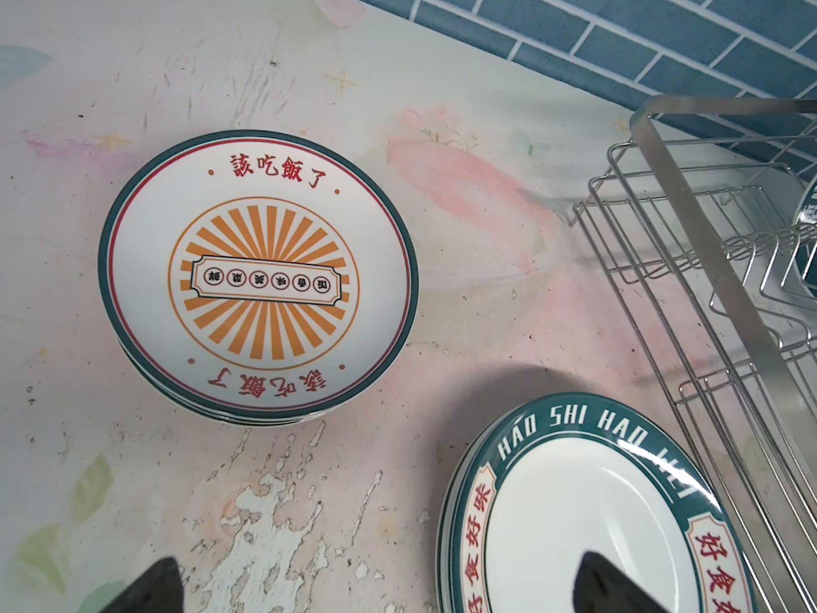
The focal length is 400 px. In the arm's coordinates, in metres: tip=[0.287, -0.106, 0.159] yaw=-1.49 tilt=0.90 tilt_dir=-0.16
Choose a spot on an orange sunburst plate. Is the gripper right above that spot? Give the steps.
Orange sunburst plate: at (261, 277)
Where the gripper would land: (292, 545)
Error right in the picture ≈ -0.034 m
Error up in the picture ≈ 0.140 m
Picture right, in the arm's axes = (cos(yaw), sin(yaw)) = (cos(-1.49), sin(-1.49)) = (0.081, -0.997)
Picture up, in the arm's axes = (-sin(yaw), cos(yaw)) = (0.997, 0.081)
Move = error right × picture right + error up × picture up = -0.034 × (0.081, -0.997) + 0.140 × (0.997, 0.081) = (0.137, 0.045) m
Target = tip + move = (0.287, -0.106) + (0.137, 0.045) = (0.424, -0.061) m
Length of the move = √(0.137² + 0.045²) = 0.144 m
Lined up (within 0.02 m)? 0.144 ≥ 0.02, so no
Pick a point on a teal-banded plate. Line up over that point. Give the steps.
Teal-banded plate: at (563, 493)
Where the gripper would land: (292, 545)
Error right in the picture ≈ 0.184 m
Error up in the picture ≈ 0.027 m
Picture right, in the arm's axes = (cos(yaw), sin(yaw)) = (cos(-1.49), sin(-1.49)) = (0.081, -0.997)
Picture up, in the arm's axes = (-sin(yaw), cos(yaw)) = (0.997, 0.081)
Move = error right × picture right + error up × picture up = 0.184 × (0.081, -0.997) + 0.027 × (0.997, 0.081) = (0.042, -0.181) m
Target = tip + move = (0.287, -0.106) + (0.042, -0.181) = (0.329, -0.287) m
Length of the move = √(0.042² + (-0.181)²) = 0.186 m
Already lined up (within 0.02 m)? 0.186 ≥ 0.02, so no
